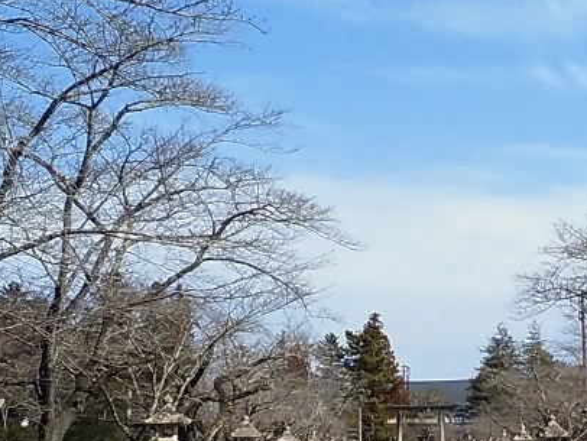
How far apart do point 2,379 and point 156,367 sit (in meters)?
5.19

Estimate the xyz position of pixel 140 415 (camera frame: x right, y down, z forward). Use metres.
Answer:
(-3.24, 4.19, 25.80)

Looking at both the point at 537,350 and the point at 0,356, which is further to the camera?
the point at 537,350

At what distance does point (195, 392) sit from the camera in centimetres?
3407

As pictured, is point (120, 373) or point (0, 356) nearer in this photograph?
point (0, 356)

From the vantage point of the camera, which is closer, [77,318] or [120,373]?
[77,318]

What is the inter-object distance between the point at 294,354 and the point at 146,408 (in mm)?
15073

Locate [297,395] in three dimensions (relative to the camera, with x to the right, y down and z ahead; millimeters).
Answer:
(207, 7347, 49627)

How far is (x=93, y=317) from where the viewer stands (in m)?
19.8

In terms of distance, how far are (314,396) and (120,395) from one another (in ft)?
58.4

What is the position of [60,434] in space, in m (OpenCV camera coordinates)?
(-4.79, 4.42, 25.01)

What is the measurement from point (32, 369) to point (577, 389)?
2212cm

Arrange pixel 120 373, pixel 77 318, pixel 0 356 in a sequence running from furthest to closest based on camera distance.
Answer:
1. pixel 120 373
2. pixel 0 356
3. pixel 77 318

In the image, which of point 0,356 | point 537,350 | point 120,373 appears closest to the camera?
point 0,356

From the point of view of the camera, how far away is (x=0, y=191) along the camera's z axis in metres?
14.4

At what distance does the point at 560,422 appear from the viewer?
39.8 m

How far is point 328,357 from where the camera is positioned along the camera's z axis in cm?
6545

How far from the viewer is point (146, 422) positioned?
2140 cm

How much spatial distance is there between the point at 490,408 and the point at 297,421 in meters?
25.1

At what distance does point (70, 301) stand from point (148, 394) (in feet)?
40.3

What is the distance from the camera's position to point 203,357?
29371mm

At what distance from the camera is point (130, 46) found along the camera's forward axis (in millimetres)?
8324

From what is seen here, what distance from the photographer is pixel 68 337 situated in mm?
19132
